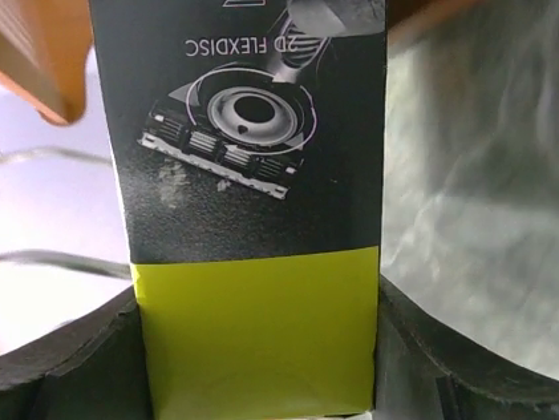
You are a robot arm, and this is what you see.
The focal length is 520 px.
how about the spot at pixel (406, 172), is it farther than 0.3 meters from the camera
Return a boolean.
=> False
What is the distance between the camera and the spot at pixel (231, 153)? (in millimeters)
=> Approximately 106 millimeters.
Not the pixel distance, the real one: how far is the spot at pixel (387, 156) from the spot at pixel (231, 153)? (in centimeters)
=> Approximately 13.6 centimeters.
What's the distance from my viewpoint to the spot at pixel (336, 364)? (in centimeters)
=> Approximately 12.1 centimeters.
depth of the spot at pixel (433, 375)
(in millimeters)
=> Approximately 75 millimeters.
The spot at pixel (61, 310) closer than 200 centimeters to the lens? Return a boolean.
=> True
